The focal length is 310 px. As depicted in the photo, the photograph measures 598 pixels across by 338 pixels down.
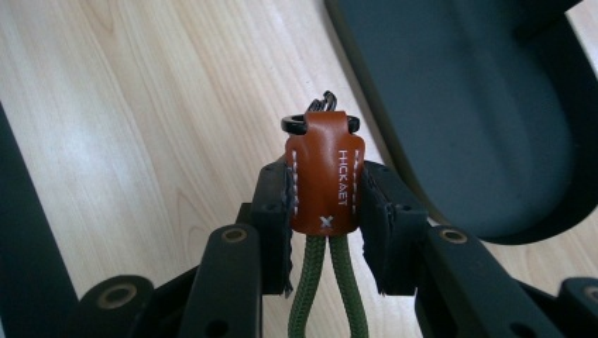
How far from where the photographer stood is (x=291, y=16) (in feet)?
0.81

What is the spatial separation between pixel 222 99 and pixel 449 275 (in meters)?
0.22

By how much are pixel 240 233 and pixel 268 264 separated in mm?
11

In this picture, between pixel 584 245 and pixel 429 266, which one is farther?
pixel 584 245

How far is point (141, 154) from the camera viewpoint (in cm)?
23.7

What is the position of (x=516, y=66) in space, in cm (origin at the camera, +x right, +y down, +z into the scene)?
(18.0, -8.4, 25.1)

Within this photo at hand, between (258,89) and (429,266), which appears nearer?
(429,266)

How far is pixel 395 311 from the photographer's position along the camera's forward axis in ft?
0.77

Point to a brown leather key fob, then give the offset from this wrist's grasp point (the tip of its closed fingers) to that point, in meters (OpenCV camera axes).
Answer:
[325,176], offset (-0.002, -0.004, -0.031)

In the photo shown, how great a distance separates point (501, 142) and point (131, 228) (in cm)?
29.9

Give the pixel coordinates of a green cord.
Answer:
[349, 288]

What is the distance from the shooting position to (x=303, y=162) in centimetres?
8.1

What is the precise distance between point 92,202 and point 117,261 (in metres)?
0.05

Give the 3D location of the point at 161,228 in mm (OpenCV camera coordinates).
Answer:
(-104, 46, 233)

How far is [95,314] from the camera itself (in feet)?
0.16

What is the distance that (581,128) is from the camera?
239 mm

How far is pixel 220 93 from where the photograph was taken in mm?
242

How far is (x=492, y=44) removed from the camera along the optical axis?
0.25 meters
